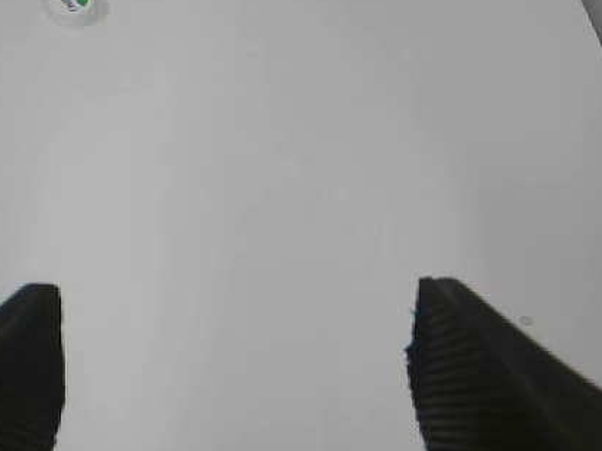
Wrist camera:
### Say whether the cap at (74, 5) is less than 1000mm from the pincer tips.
yes

